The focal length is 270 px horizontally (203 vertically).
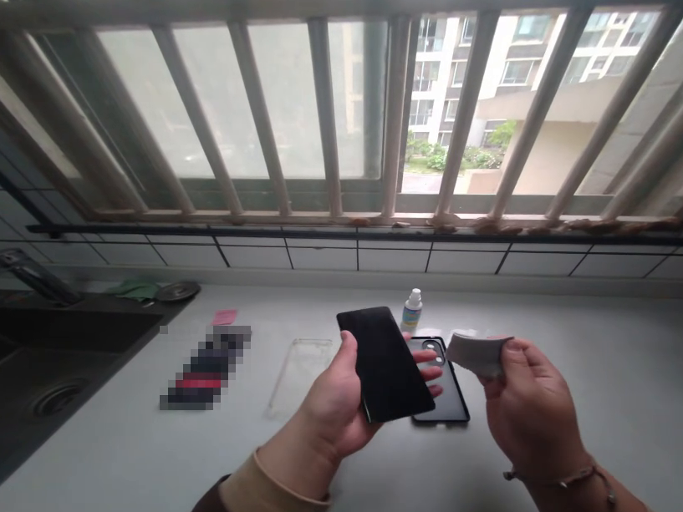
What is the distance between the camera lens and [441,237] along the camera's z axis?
520 mm

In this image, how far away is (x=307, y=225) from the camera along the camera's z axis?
54.7cm

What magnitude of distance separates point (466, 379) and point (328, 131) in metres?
0.548

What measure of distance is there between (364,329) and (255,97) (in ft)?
1.534

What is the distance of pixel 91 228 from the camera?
636 mm

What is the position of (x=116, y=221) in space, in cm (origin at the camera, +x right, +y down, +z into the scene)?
(-47.3, -9.3, 61.4)

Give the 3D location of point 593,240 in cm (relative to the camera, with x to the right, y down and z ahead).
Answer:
(48.3, -4.0, 48.1)

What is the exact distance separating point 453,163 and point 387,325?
0.358 metres

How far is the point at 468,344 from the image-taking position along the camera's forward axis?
11.12 inches

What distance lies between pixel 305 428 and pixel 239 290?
0.478 m

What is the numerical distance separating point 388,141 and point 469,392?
523 mm

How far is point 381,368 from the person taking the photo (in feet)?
0.927

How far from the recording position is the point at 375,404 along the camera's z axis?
0.257m

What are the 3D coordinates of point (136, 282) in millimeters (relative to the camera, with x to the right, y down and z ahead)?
(-460, 84, 638)

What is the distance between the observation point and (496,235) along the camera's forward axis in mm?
499

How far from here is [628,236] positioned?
0.463 m

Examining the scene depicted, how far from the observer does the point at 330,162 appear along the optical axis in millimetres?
465
